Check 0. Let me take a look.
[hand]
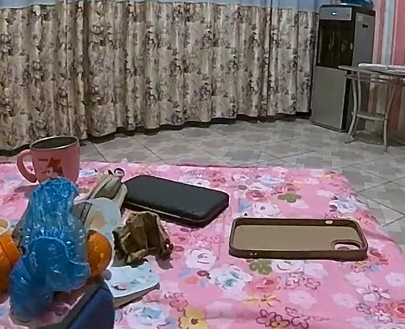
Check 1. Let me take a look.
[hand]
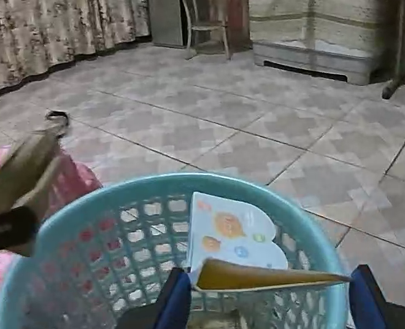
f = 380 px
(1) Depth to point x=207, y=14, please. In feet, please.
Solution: 8ft
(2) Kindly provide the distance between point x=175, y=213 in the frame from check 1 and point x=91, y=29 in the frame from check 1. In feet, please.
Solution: 9ft
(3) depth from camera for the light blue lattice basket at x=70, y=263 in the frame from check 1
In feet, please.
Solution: 1ft
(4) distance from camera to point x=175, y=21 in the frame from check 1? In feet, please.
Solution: 9ft
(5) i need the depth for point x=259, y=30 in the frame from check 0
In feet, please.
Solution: 9ft
